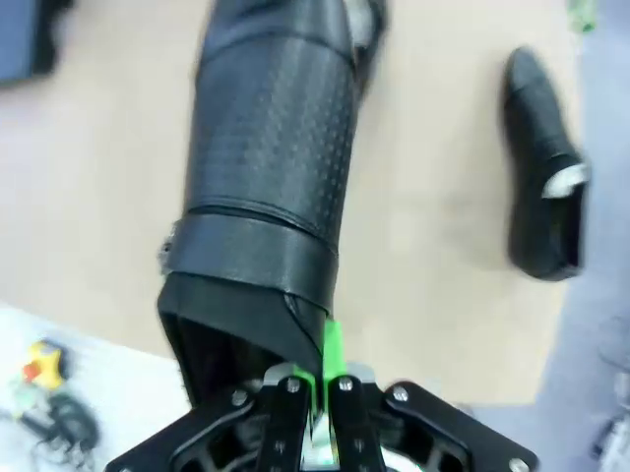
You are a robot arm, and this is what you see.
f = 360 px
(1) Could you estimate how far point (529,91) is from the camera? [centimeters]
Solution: 31.4cm
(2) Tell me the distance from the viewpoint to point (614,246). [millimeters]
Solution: 1215mm
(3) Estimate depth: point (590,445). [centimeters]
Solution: 132.1cm
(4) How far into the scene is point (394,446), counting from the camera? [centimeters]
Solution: 9.2cm
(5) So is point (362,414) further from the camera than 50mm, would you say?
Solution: yep
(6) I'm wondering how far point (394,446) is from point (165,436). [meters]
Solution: 0.064m
